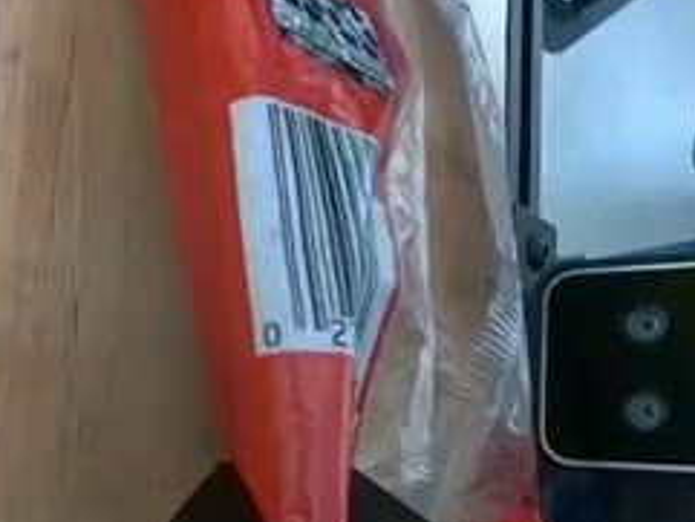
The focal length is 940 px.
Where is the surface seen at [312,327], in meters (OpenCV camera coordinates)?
(-0.004, 0.006, 0.088)

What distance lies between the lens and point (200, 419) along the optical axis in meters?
0.128

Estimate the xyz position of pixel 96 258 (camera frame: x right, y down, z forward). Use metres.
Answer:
(-0.032, 0.000, 0.115)

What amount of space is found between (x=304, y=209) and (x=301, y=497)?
28 mm

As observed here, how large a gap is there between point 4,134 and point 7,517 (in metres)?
0.044

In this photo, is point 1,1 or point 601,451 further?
point 601,451

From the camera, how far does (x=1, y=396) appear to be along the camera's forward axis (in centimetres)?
10.1

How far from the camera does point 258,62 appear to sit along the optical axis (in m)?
0.097

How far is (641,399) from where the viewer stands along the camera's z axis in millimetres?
193

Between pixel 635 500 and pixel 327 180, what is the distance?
5.01 inches

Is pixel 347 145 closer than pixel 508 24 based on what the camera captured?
Yes

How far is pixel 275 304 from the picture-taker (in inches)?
3.40

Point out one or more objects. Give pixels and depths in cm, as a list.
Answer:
- red snack packet [286,237]: 9.0 cm

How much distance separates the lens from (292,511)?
0.082 meters

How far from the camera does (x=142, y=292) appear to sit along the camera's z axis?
0.121 m

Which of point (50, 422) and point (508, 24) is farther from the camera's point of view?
point (508, 24)

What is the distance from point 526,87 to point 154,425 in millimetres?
148

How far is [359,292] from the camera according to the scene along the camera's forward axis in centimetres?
10.0
